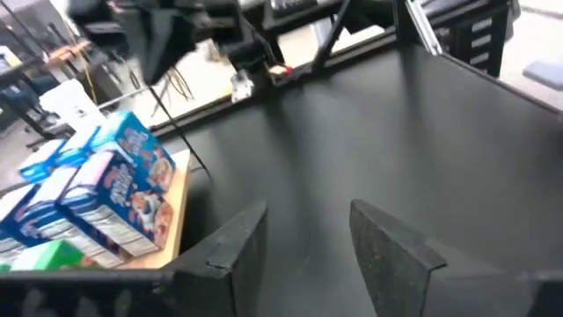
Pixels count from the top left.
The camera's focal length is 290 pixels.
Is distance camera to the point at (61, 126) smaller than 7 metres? yes
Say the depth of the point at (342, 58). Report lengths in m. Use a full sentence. The point at (342, 58) is at a depth of 0.679 metres.
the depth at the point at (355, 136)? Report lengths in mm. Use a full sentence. Seen from the camera, the point at (355, 136) lies at a depth of 472 millimetres.
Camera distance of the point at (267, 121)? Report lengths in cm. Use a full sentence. The range from the camera to the point at (267, 121) is 60.5 centimetres.
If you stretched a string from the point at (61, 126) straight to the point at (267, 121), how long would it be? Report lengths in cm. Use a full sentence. Going straight from the point at (61, 126) to the point at (267, 121) covers 403.0 centimetres.
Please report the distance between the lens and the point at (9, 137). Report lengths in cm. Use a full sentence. From the lens, the point at (9, 137) is about 418.7 centimetres away.
